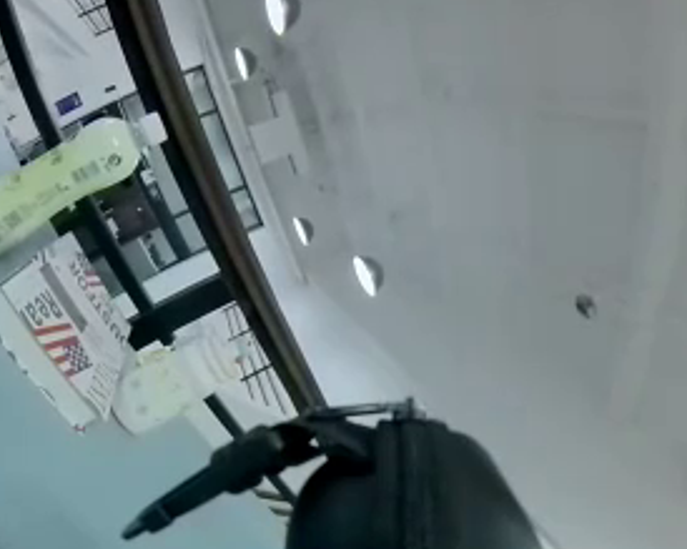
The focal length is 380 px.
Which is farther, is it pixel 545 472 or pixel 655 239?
pixel 545 472

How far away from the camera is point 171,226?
7518 millimetres

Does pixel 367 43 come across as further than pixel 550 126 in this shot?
Yes

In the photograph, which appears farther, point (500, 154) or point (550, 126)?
point (500, 154)

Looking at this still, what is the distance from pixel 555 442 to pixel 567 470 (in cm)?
34.1

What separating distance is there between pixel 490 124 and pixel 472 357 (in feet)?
8.987

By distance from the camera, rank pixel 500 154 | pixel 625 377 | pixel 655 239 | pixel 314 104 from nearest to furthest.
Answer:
pixel 655 239 → pixel 625 377 → pixel 500 154 → pixel 314 104

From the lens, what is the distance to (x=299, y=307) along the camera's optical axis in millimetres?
7445

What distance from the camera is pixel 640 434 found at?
2774 millimetres

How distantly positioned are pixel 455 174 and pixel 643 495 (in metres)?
3.953

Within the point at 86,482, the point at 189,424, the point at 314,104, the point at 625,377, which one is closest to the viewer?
the point at 86,482

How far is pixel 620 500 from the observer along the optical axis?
7.765ft

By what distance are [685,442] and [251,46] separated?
7752 millimetres

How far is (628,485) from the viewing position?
244.7cm

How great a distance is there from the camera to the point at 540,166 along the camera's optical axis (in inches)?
126.18

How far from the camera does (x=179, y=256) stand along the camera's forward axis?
788.1 centimetres

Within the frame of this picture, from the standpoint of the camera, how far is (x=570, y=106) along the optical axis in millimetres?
2696

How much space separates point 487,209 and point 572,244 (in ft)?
3.756

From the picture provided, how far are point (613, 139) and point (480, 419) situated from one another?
304.9 centimetres

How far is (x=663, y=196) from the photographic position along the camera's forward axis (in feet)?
7.130

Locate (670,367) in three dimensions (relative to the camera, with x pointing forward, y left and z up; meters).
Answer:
(2.366, -2.706, -0.621)

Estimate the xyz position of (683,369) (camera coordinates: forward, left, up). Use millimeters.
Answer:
(2252, -2739, -614)

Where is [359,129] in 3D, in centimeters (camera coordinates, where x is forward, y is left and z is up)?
(573.7, -19.8, 216.5)
